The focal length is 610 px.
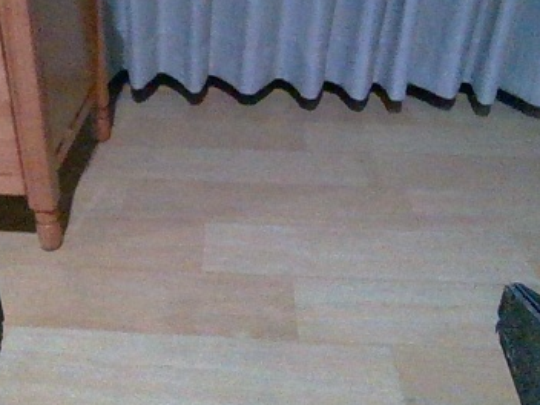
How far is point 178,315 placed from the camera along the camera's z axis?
2.751 feet

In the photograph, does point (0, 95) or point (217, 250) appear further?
point (217, 250)

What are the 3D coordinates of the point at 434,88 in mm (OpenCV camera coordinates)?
(298, -210, 1148)

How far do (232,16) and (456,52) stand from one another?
15.60 inches

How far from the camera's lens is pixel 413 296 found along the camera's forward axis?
91.6 cm

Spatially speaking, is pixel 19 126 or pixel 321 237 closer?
pixel 19 126

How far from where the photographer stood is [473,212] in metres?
1.103

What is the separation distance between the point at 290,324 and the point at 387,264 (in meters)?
0.209

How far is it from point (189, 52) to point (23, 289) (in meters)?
0.544

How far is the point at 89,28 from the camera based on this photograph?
0.978 meters

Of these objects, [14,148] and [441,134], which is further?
[441,134]

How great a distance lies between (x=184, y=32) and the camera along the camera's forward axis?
1125mm

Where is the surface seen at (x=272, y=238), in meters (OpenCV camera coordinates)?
(0.002, 0.058, 1.002)

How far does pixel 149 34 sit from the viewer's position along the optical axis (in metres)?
1.130

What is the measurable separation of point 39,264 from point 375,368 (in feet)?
1.650

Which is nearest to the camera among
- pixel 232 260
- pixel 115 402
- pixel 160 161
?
pixel 115 402

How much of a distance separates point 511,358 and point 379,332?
77.0cm

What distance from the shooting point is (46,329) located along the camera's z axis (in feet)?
2.608

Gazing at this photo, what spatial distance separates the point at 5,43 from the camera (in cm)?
71.0

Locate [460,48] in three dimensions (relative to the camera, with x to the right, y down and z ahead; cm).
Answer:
(32.7, -26.7, 108.5)

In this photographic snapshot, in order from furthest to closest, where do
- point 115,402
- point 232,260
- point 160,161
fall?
1. point 160,161
2. point 232,260
3. point 115,402

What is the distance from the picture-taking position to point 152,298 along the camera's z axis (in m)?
0.863

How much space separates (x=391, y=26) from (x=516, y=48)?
22.8 centimetres
